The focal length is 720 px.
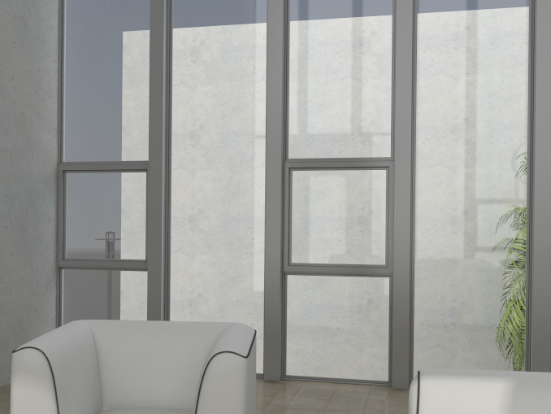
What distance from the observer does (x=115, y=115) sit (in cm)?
563

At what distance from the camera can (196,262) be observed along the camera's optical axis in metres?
5.47

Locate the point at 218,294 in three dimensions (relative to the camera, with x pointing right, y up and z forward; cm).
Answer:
(-43, -66, 543)

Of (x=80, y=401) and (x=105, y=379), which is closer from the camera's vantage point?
(x=80, y=401)

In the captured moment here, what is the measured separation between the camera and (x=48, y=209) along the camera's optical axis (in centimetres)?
553

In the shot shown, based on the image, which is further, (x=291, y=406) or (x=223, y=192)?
(x=223, y=192)

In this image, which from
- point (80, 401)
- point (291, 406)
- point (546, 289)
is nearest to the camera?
point (80, 401)

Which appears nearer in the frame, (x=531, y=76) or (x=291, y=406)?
(x=291, y=406)

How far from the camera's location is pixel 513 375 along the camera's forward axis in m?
2.03

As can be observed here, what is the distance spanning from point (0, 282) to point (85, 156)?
1.29 metres

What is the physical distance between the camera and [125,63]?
18.5ft

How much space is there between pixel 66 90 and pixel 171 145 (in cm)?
100

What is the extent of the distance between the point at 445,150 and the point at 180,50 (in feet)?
6.98

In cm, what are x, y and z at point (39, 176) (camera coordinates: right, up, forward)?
(-179, 24, 539)

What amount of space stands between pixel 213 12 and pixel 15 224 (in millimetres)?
2155

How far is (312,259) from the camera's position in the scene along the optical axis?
5.30 meters

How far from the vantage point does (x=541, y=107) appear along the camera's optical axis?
16.1 ft

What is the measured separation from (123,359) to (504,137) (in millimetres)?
3273

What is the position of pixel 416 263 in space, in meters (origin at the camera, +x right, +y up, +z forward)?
(1.00, -0.40, 5.16)

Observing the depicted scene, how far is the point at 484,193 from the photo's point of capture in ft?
16.7

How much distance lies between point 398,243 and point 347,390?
108 cm

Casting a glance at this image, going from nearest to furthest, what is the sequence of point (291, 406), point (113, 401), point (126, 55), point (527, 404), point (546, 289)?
point (527, 404), point (113, 401), point (291, 406), point (546, 289), point (126, 55)

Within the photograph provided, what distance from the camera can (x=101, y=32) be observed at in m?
5.68
